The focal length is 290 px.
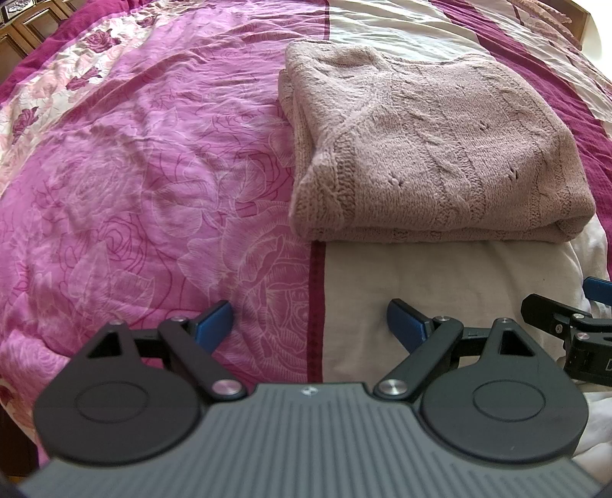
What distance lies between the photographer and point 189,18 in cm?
52.7

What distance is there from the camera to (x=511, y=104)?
0.530 ft

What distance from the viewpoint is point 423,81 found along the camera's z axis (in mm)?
193

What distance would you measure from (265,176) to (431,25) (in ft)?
1.669

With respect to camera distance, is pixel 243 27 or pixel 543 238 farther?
pixel 243 27

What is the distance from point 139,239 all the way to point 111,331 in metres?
0.114

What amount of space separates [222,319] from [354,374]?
0.074 meters

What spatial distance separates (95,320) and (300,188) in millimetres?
160

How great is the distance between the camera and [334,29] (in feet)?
1.313

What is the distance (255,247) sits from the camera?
0.176 m

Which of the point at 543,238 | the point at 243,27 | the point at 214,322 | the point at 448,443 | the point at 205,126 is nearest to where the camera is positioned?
the point at 448,443

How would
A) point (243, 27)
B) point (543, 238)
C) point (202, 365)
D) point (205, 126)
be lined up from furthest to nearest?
point (243, 27) → point (205, 126) → point (543, 238) → point (202, 365)

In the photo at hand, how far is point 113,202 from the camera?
0.193 meters

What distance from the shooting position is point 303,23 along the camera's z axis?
42.0 cm

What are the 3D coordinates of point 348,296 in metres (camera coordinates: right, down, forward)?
(0.022, 0.035, 0.159)

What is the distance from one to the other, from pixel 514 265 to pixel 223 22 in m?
0.641

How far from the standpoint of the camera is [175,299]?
0.509 feet

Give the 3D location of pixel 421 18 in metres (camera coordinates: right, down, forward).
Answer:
(0.233, -0.453, 0.431)

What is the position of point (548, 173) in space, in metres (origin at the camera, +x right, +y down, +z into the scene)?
(0.161, -0.042, 0.138)

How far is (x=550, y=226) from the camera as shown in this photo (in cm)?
14.8

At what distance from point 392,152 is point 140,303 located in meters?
0.176

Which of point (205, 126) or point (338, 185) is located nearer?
point (338, 185)
